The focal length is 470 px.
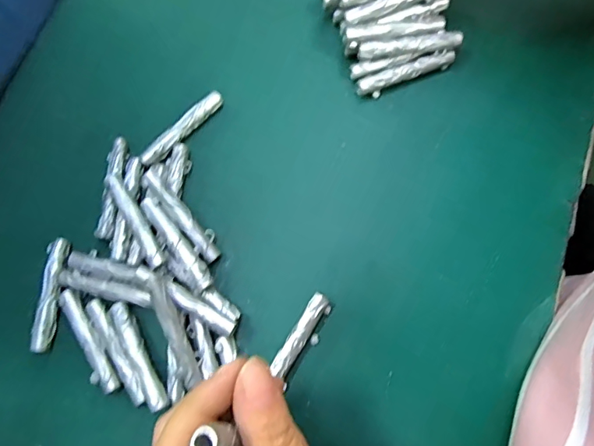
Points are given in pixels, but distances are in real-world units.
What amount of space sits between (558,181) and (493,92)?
6.7 centimetres

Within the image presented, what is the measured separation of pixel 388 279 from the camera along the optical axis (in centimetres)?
26.5

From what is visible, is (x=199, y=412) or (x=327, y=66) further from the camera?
(x=327, y=66)

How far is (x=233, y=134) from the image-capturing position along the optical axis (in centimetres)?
29.1

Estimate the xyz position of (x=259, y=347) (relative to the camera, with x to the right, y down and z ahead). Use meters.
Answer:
(-0.021, 0.067, 0.252)

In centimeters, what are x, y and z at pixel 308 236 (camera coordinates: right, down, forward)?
(0.7, 0.8, 27.4)

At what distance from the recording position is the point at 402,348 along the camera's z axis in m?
0.252

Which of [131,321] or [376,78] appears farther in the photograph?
[376,78]

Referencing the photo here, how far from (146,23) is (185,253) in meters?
0.173

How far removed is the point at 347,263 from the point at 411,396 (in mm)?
78

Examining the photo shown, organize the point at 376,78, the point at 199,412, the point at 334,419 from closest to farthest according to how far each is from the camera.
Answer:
the point at 199,412 → the point at 334,419 → the point at 376,78

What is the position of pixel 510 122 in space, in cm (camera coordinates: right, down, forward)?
(13.1, -6.1, 28.5)

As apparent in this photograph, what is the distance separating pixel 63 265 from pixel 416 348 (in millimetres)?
201

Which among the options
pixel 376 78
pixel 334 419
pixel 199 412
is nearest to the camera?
pixel 199 412

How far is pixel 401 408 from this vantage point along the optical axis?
0.243 metres

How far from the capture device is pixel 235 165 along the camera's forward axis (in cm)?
28.6

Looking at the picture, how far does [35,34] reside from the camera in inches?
11.97

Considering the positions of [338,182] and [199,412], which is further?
[338,182]

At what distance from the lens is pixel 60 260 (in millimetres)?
262

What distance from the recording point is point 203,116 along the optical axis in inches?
11.22

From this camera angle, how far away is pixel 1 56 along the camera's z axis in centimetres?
28.7

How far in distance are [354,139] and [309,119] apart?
3.1cm

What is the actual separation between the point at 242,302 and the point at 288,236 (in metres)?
0.046
